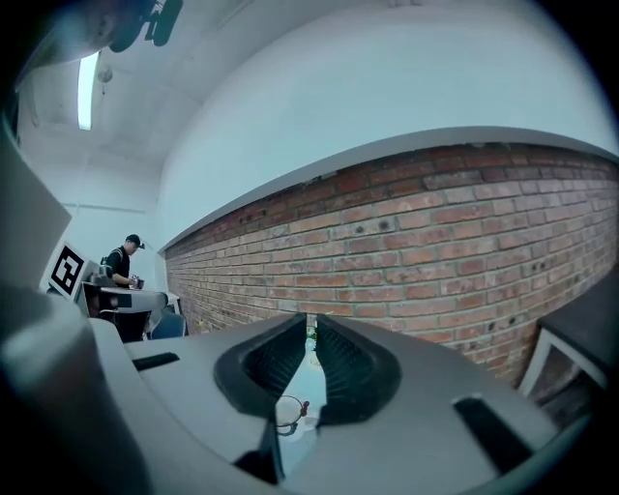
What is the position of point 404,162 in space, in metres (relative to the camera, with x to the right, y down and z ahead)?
(0.327, -0.282, 0.416)

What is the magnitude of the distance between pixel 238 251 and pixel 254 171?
0.47 m

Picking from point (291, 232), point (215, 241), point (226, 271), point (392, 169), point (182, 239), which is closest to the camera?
point (392, 169)

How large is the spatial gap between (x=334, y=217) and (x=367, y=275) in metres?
0.24

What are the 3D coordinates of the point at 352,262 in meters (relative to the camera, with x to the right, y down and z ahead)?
(0.150, 0.066, 0.506)

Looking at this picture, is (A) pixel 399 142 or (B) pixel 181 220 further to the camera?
(B) pixel 181 220

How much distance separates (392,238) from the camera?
1.458 feet

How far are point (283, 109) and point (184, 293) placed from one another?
1.99 m

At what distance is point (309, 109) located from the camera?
43.4 cm

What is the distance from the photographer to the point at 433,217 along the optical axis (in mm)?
380

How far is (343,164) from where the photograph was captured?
457 mm

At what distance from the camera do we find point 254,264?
2.423 ft

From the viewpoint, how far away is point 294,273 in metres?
0.62

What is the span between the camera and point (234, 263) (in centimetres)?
82.6

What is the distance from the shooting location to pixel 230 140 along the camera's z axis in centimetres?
66.4

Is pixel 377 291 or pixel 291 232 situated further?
pixel 291 232

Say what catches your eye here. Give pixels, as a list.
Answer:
- cup (287, 414)
- person (121, 260)

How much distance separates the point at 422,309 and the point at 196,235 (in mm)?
1597
